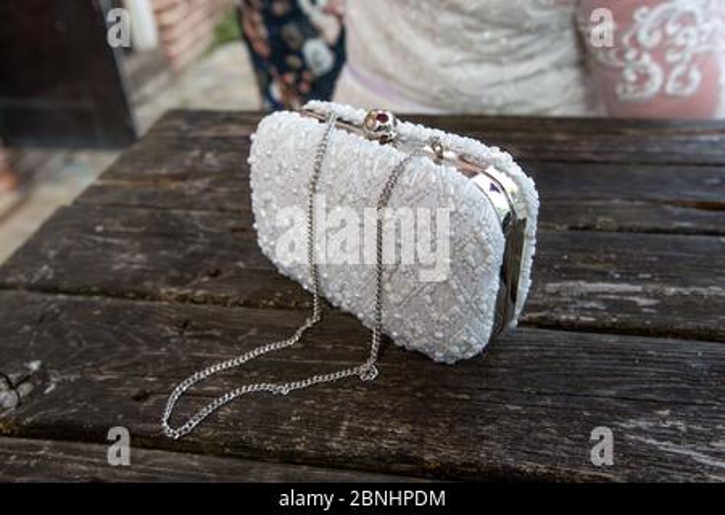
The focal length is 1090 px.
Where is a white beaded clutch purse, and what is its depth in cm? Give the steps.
Location: (385, 234)
Endpoints: (260, 243), (534, 227)
Size in pixels = √((534 - 260)² + (243 - 227)²) = 274 px
Physical size ≈ 17.5 cm
Depth = focal length × physical size / size in pixels = 1090 × 17.5 / 274 = 69.6 cm
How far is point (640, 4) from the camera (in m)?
0.899
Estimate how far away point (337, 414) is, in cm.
67.7
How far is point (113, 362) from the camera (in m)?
0.729
